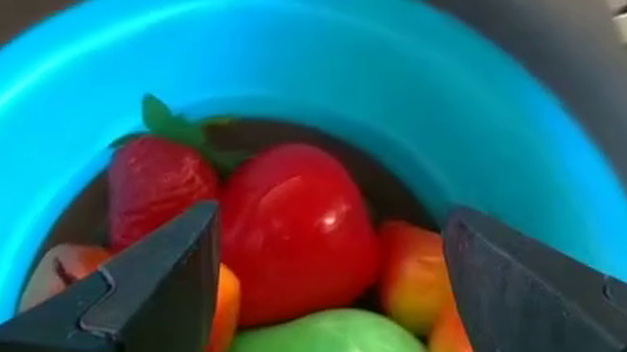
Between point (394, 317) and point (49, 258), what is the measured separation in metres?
0.098

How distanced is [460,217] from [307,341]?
0.208ft

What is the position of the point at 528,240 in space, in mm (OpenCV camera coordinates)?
(34, 10, 89)

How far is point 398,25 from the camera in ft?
0.474

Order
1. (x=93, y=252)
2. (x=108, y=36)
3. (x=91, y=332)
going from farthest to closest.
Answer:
1. (x=93, y=252)
2. (x=108, y=36)
3. (x=91, y=332)

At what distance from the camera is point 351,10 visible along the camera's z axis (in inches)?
5.60

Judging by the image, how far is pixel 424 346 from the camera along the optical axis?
0.503 feet

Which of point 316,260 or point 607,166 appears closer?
point 607,166

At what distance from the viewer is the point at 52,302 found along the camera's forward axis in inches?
2.58

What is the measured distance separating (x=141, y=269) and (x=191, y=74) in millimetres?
85

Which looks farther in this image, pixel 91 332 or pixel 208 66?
pixel 208 66

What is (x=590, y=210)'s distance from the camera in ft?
0.469

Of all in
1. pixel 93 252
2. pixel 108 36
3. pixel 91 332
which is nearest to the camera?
pixel 91 332

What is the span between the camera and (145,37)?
5.23 inches

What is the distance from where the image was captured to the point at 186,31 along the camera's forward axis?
0.451 ft

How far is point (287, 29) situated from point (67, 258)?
0.280ft

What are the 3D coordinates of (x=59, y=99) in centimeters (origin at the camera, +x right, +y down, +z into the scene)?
(-6.2, -1.9, 12.8)

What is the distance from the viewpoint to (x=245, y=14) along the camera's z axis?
0.458 ft

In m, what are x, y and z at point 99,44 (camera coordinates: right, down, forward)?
(-0.052, -0.032, 0.127)

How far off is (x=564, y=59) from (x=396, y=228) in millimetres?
70

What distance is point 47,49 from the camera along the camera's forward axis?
11.9 cm

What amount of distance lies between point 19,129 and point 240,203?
0.207 feet

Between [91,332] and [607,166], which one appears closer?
[91,332]
